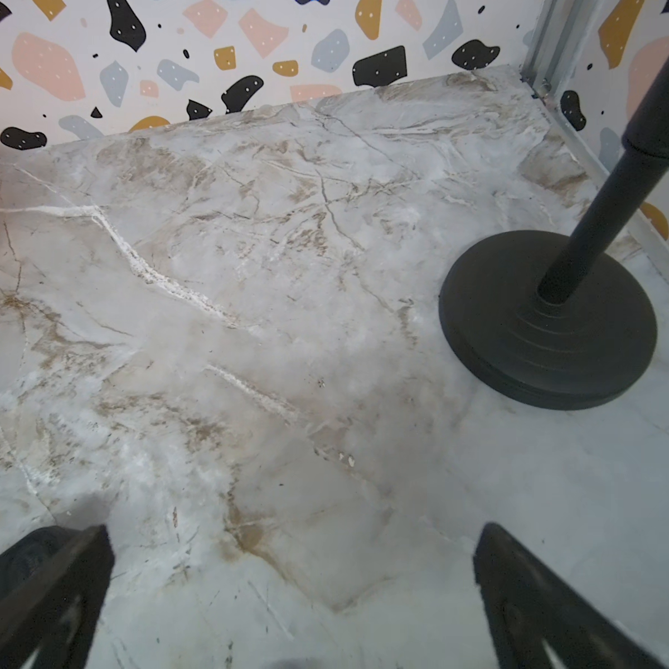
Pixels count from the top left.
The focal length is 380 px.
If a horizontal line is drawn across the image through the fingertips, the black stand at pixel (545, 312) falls above it.
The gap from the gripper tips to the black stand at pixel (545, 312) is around 19 centimetres.
